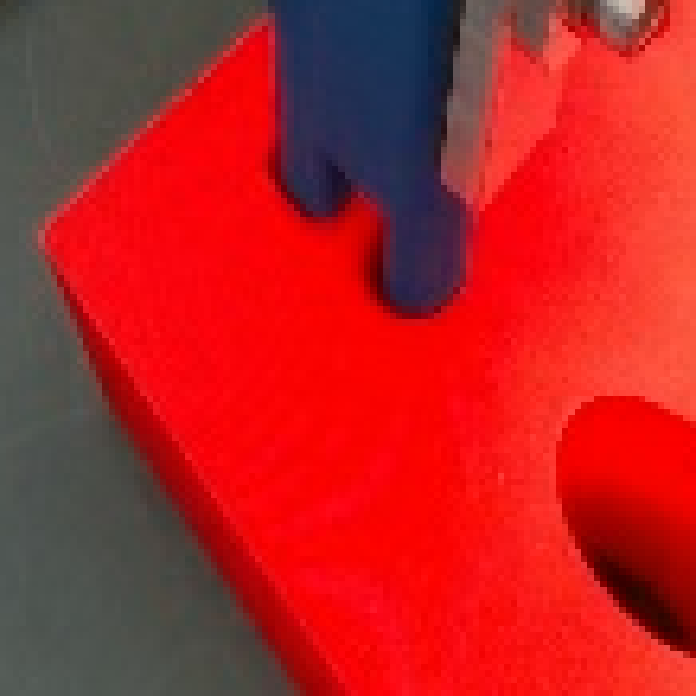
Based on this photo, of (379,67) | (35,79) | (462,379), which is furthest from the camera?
(35,79)

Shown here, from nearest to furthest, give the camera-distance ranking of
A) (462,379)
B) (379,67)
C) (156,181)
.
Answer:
(379,67), (462,379), (156,181)

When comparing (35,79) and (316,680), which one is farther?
(35,79)

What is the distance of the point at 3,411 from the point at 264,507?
0.095m

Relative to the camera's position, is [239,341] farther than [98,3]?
No

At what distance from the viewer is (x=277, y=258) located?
18.4 centimetres

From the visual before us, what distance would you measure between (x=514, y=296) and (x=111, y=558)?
98mm

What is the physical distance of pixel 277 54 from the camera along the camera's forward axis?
0.542 feet

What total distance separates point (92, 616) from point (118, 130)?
0.100 metres

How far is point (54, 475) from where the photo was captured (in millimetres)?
225

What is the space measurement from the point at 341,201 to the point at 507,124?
5.7cm

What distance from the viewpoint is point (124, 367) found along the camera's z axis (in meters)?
0.179

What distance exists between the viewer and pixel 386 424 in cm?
17.0

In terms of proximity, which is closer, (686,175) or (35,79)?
(686,175)

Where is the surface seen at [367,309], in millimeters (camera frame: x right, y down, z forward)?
(3, -5, 178)

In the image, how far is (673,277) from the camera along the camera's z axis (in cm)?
17.6

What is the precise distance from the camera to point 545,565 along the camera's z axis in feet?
0.519

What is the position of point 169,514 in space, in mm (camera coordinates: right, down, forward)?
(-39, 27, 219)

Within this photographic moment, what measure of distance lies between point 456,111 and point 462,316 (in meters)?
0.048

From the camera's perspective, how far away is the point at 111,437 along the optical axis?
227 mm

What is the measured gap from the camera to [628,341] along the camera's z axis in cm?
17.2

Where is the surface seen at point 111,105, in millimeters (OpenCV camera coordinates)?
(-64, -49, 266)
